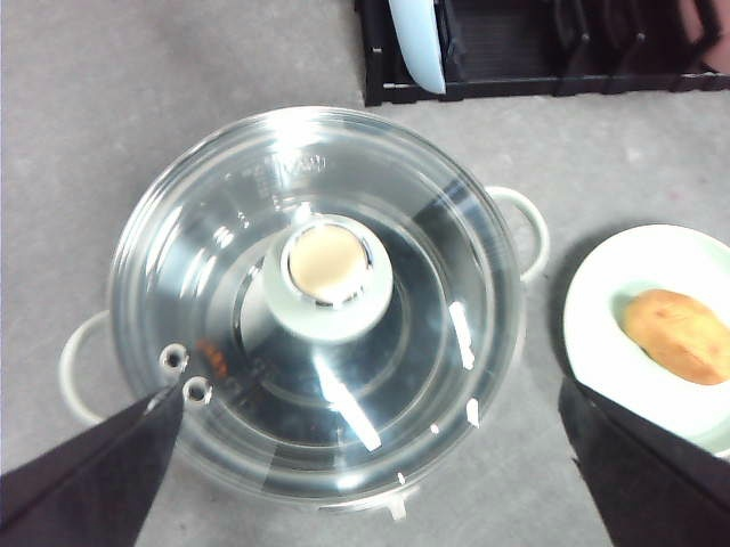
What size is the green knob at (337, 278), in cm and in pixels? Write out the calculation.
Actual span ≈ 7.1 cm
Edges: (263, 273), (392, 283)
Span in the image = sqrt((392 - 263)^2 + (283 - 273)^2) = 129 px
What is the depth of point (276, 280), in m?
0.276
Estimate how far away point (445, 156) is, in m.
0.337
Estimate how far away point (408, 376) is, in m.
0.398
